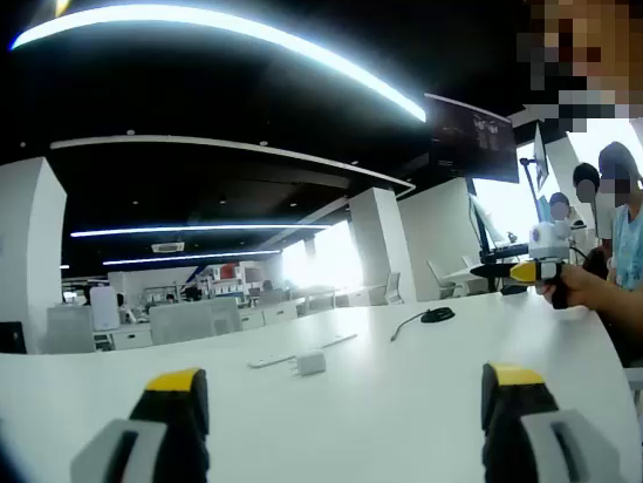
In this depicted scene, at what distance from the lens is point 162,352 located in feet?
2.144

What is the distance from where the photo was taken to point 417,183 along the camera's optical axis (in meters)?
5.078

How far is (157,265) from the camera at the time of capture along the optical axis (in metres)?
5.576

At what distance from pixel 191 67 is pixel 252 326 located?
2656 mm

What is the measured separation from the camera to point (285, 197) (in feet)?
16.228

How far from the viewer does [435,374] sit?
26.9cm

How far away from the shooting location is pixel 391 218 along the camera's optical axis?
4782 millimetres

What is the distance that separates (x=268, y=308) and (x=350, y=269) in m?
3.381

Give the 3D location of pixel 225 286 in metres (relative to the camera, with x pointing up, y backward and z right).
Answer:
(-1.096, -5.807, -2.423)

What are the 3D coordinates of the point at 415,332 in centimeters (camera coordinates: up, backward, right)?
(-20.9, -51.4, 21.5)

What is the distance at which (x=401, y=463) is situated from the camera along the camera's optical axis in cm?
12.2

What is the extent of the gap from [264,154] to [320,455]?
11.907 feet

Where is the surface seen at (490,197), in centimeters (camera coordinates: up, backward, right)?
(87.6, -379.6, 312.5)

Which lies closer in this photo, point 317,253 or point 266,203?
point 266,203

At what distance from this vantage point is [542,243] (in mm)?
289

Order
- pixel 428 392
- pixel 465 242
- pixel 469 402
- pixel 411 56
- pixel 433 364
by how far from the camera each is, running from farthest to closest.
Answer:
pixel 465 242 > pixel 411 56 > pixel 433 364 > pixel 428 392 > pixel 469 402

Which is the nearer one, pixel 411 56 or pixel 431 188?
pixel 411 56

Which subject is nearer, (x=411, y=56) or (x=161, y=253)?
(x=411, y=56)

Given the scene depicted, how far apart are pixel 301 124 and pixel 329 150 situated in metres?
0.786

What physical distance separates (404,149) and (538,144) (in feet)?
9.553

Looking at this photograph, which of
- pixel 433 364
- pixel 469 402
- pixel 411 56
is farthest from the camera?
pixel 411 56

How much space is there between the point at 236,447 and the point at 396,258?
4578mm

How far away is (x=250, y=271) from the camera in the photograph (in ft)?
19.361
